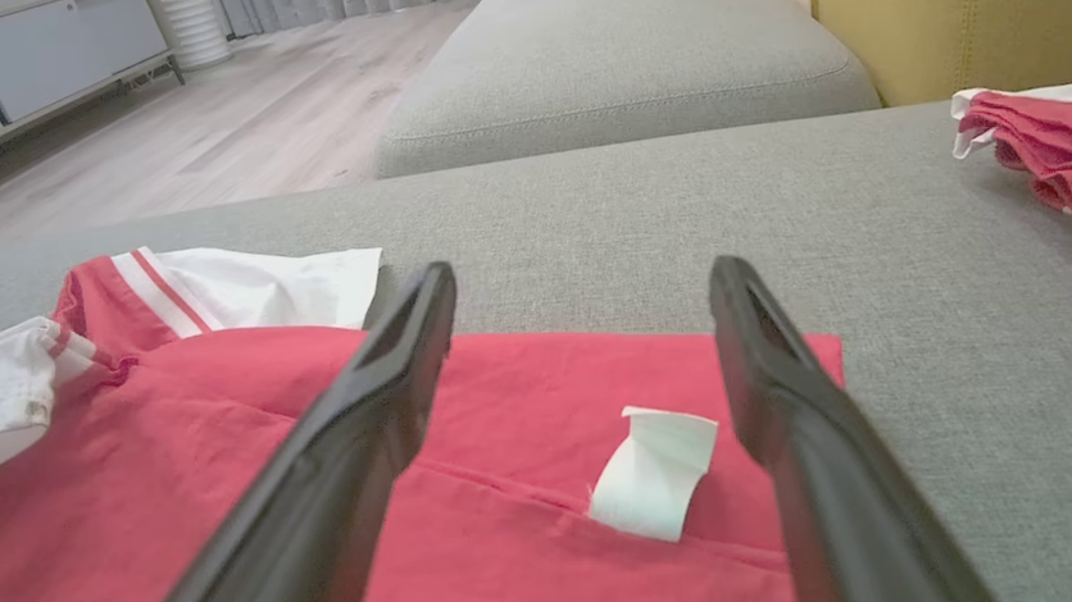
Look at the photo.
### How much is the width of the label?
0.024 m

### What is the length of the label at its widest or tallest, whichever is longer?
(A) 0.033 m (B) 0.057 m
A

